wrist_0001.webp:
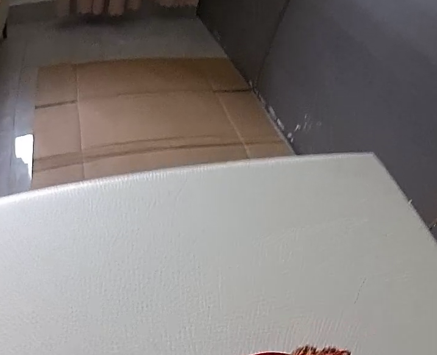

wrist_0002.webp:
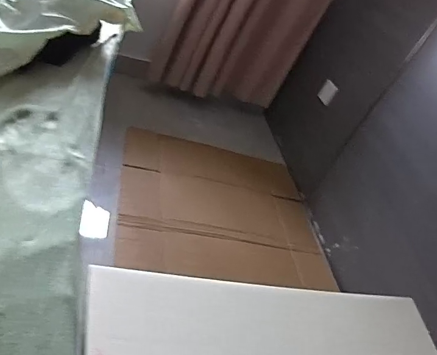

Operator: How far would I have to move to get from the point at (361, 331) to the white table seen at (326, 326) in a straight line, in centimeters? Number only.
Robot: 5.0
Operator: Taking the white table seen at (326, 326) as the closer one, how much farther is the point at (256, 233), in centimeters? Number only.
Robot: 78.5
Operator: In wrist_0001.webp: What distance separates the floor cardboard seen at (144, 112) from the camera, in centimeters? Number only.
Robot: 102.8
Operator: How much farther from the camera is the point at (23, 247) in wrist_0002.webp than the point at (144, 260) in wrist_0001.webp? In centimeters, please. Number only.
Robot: 11.6
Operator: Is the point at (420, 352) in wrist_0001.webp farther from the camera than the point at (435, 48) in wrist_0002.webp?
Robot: no
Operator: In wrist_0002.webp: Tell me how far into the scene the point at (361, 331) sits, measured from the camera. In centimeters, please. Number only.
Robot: 38.5
